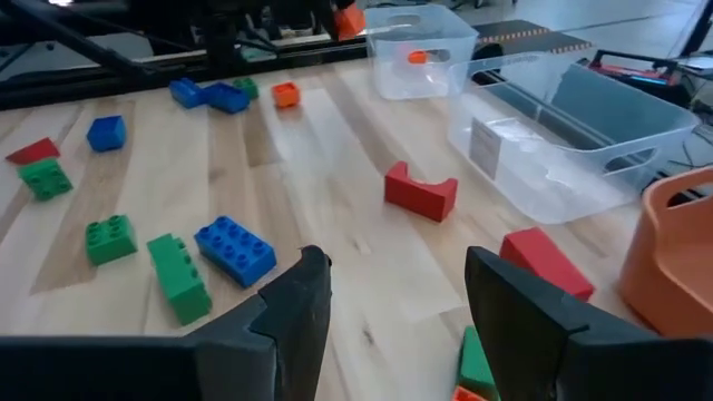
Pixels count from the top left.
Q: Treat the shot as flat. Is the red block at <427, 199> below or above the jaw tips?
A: Above.
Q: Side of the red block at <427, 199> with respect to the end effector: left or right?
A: Right.
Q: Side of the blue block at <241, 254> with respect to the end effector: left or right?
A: Left.
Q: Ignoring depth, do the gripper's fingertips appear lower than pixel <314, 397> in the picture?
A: No.
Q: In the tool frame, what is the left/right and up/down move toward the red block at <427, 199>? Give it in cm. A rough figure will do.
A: 5 cm right, 5 cm down.
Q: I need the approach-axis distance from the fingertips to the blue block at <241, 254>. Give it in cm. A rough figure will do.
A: 14 cm.
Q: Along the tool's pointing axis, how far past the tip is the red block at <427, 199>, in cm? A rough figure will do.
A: 20 cm.
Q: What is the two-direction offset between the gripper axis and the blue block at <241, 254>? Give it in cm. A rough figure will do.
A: 10 cm left, 8 cm down.
